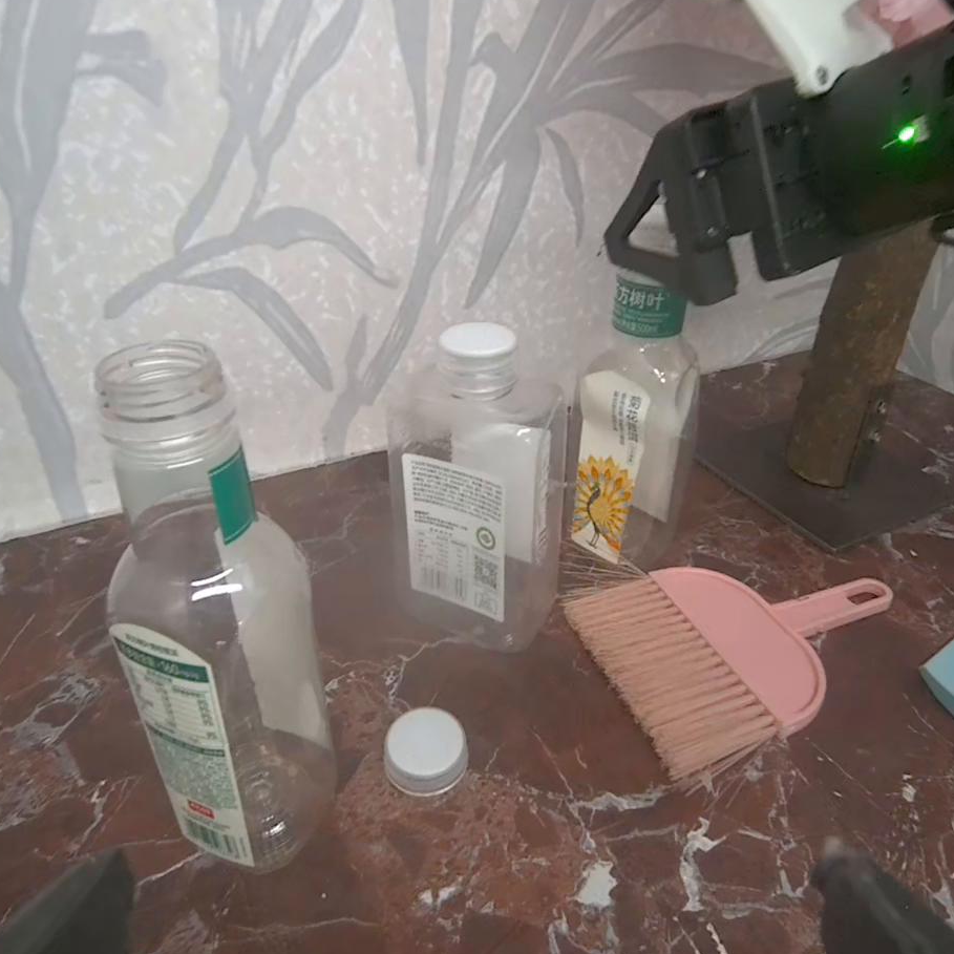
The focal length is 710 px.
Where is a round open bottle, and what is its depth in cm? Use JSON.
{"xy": [217, 620], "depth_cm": 23.7}
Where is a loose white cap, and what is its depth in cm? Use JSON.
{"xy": [424, 751], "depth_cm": 33.6}
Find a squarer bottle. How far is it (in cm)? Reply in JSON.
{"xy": [474, 523], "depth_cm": 36.7}
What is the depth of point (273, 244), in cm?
52.2
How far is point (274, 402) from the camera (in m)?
0.574
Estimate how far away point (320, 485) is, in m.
0.546
